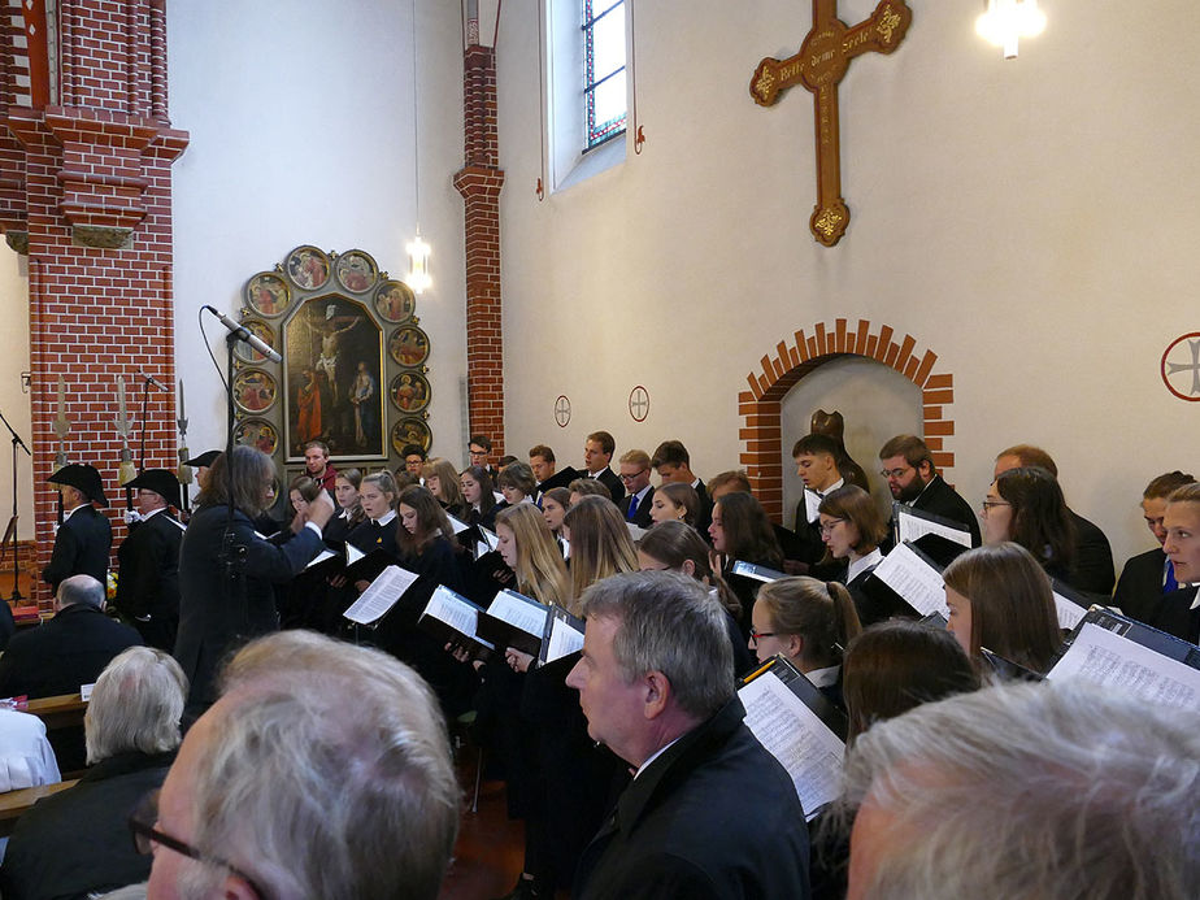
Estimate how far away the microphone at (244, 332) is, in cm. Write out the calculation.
Opposite edges: (202, 308), (281, 360)
Physical size across the view ≈ 43.5 cm
Size in the image = √((281 - 202)² + (360 - 308)²) = 95 px
Focal length ≈ 970 px
Depth = focal length × physical size / size in the image = 970 × 43.5 / 95 = 444.2 cm
